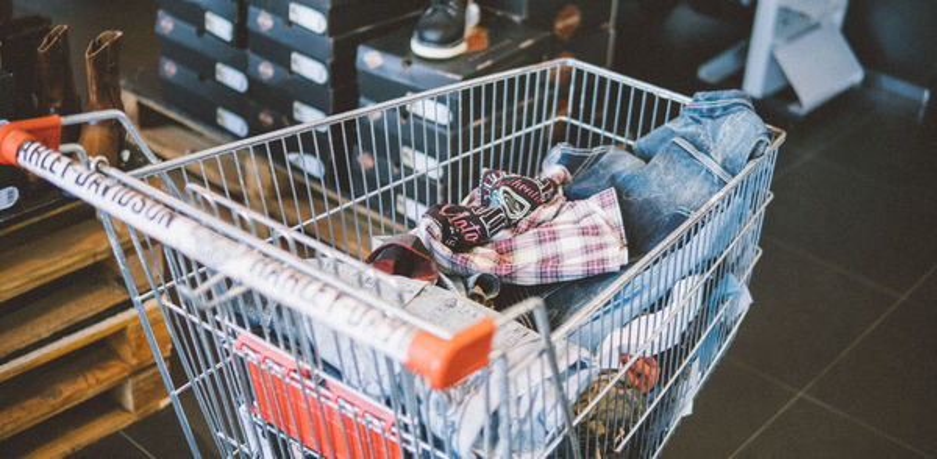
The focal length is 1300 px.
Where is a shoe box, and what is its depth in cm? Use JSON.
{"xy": [425, 74], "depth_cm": 230.3}
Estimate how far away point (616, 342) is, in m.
1.725
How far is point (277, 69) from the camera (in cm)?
254.3
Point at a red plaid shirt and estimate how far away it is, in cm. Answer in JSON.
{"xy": [545, 244], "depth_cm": 184.5}
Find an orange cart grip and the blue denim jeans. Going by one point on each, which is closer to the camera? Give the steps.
Orange cart grip: pixel (452, 353), depth ≈ 132.6 cm
Blue denim jeans: pixel (670, 164), depth ≈ 193.7 cm
Depths: 132.6 < 193.7
Closer to the camera: orange cart grip
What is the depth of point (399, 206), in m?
2.461
